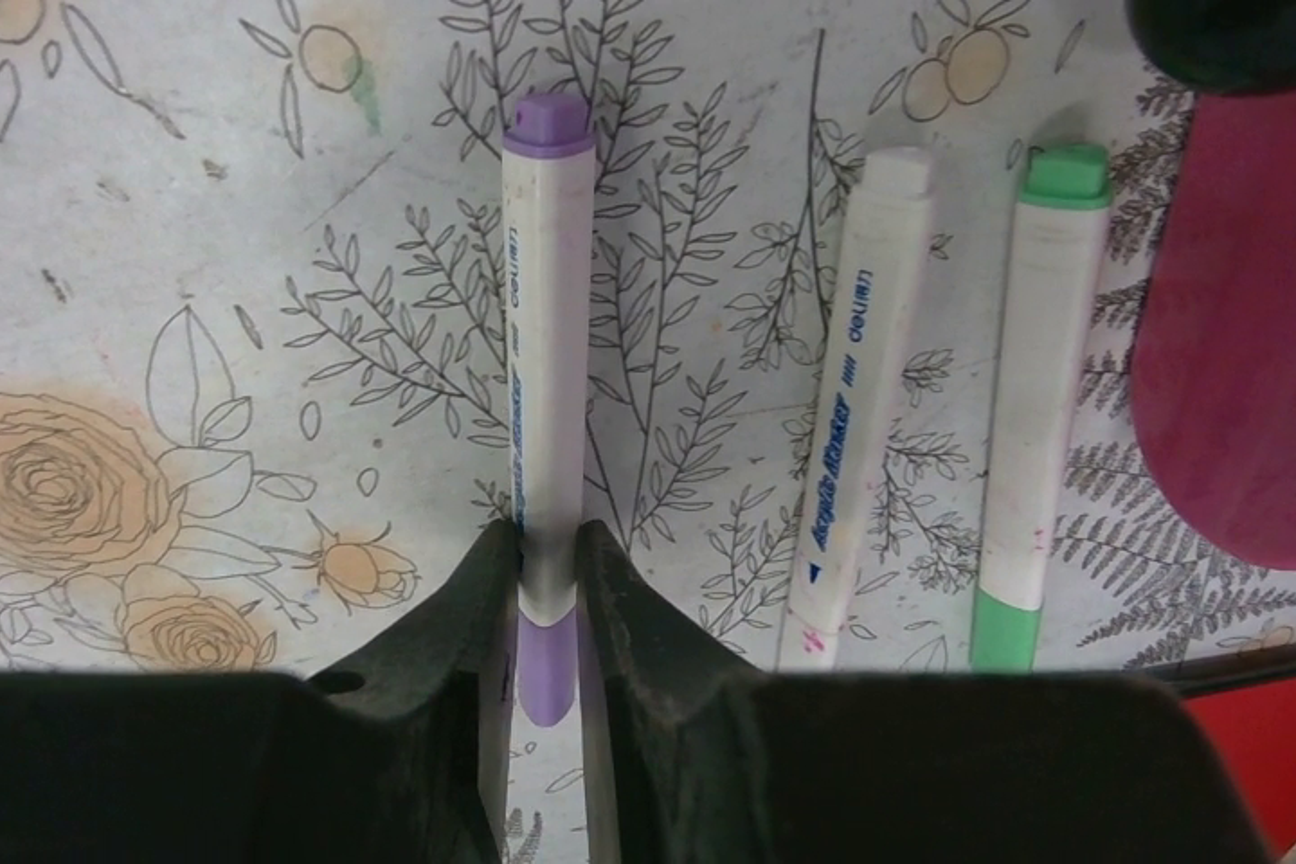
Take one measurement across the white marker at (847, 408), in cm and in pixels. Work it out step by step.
Actual size ≈ 1.2 cm
Endpoints: (817, 403), (892, 417)
Apparent size = √((892 - 817)² + (417 - 403)²) = 76 px
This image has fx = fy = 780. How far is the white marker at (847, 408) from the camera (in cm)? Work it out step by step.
Distance from the camera = focal length × actual size / apparent size = 780 × 1.2 / 76 = 12.3 cm
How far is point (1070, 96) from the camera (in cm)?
11.8
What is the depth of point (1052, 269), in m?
0.123
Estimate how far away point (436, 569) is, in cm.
15.3
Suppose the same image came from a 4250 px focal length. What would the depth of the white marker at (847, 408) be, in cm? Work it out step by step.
Distance from the camera = focal length × actual size / apparent size = 4250 × 1.2 / 76 = 67.1 cm
